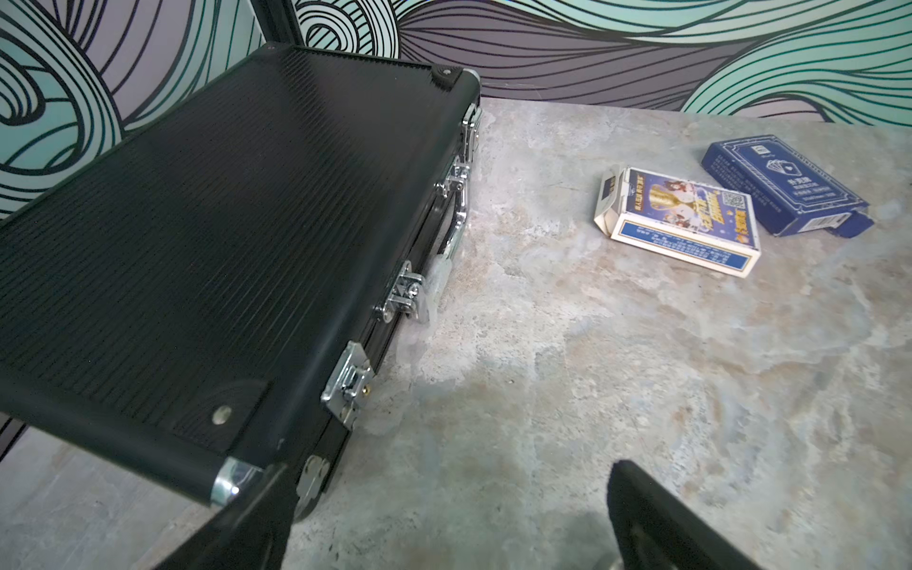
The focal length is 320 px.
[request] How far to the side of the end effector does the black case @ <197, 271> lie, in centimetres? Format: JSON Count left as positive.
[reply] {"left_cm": 12.1}
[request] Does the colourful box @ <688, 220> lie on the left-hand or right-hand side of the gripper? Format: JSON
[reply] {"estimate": "right"}
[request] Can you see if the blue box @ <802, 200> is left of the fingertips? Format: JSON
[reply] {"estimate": false}
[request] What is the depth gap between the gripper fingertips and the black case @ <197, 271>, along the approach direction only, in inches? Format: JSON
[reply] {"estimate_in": 3.1}
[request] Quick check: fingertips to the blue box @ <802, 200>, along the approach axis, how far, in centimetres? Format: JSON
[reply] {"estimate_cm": 17.4}
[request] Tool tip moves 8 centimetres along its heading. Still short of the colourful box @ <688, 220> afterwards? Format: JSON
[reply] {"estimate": true}
